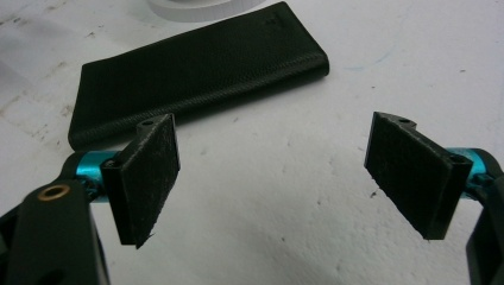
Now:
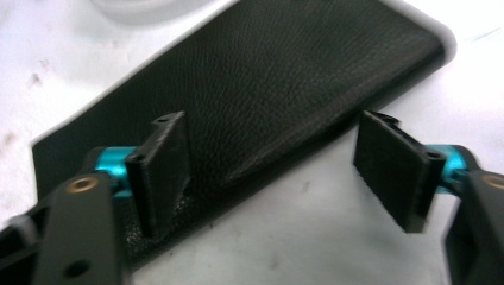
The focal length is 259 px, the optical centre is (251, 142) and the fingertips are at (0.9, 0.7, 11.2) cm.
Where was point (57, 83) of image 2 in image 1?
[106, 40]
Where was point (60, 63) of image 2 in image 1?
[111, 29]
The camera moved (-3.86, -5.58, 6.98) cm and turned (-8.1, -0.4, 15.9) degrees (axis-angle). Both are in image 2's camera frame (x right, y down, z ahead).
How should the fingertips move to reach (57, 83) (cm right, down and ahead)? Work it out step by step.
In image 1: (106, 40)
Lens distortion: small
Without the rotation = (106, 40) rotated by (8.1, 0.4, -15.9) degrees = (71, 43)
Disparity in y = 43 − 83 = -40 px
Pixels from centre = 43 − 142 = -99 px
Depth = (focal length × move down − pixels from centre × move ahead) ÷ disparity = (259 × (-5.58) − (-99) × 6.98) ÷ (-40) = (-1445.22 − (-691.02)) ÷ (-40) = -754.2 ÷ (-40) = 18.9 cm
Right of the camera ≈ -14.3 cm
Down from the camera ≈ -4.3 cm
From the fingertips = (right, down, depth) − fingertips = (-14.3, -4.3, 18.9) − (0.9, 0.7, 11.2) = (-15.2, -5.0, 7.7) cm
Is that point where the fingertips would close? no
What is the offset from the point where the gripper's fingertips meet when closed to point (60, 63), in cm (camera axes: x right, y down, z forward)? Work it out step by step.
In image 1: (111, 29)
Lens distortion: small
Without the rotation = (111, 29) rotated by (8.1, 0.4, -15.9) degrees = (72, 30)
Disparity in y = 30 − 63 = -33 px
Pixels from centre = 30 − 142 = -112 px
Depth = (focal length × move down − pixels from centre × move ahead) ÷ disparity = (259 × (-5.58) − (-112) × 6.98) ÷ (-33) = (-1445.22 − (-781.76)) ÷ (-33) = -663.46 ÷ (-33) = 20.1 cm
Right of the camera ≈ -15.0 cm
Down from the camera ≈ -6.2 cm
From the fingertips = (right, down, depth) − fingertips = (-15.0, -6.2, 20.1) − (0.9, 0.7, 11.2) = (-15.9, -6.9, 8.9) cm
Is that point where the fingertips would close? no
